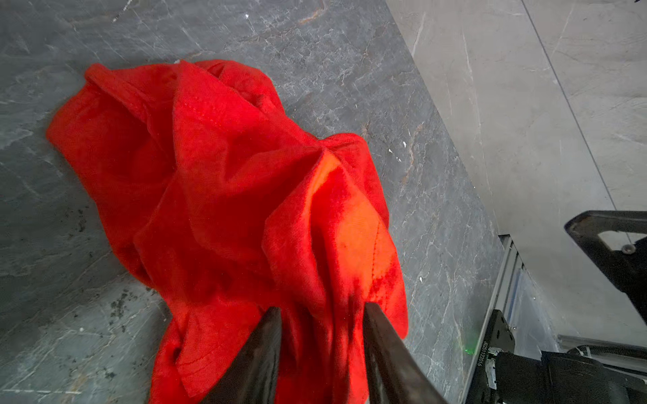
Q: In the wrist camera image, what side-to-side and up-down translation aligns the tool tip with the red cloth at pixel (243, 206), in cm?
A: Go 3.7 centimetres to the left and 3.3 centimetres up.
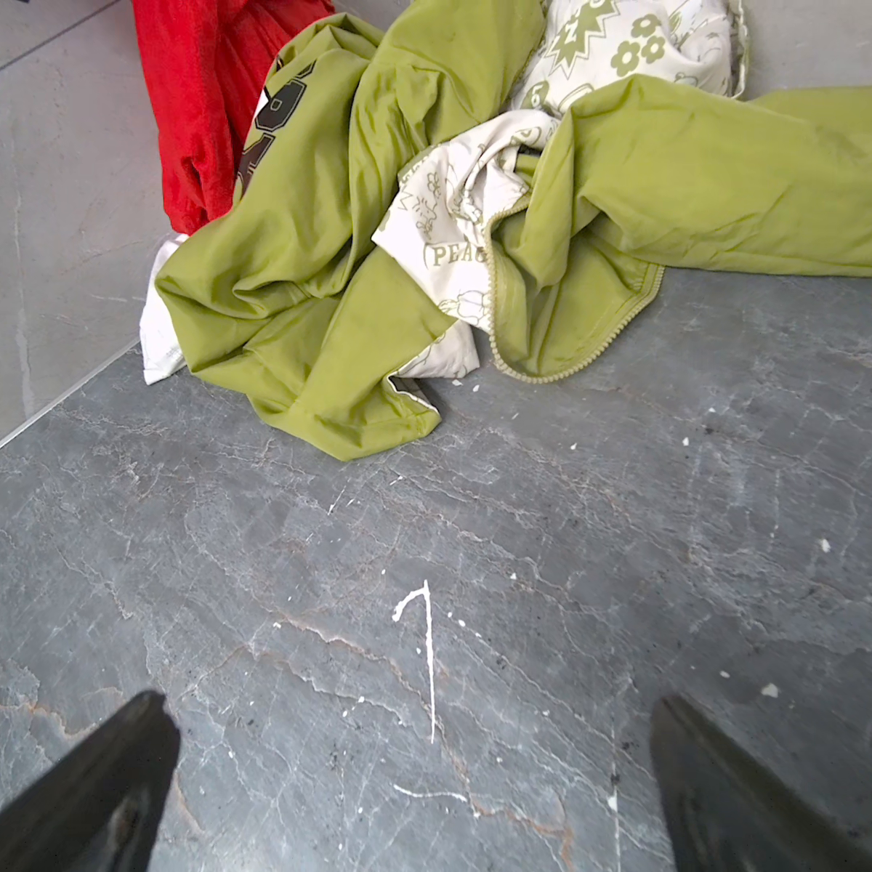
Q: In the wrist camera image, what side-to-side and up-down translation aligns the tool tip with the olive-green garment at pixel (844, 179), in cm?
A: Go 22.3 centimetres to the right and 8.4 centimetres up.
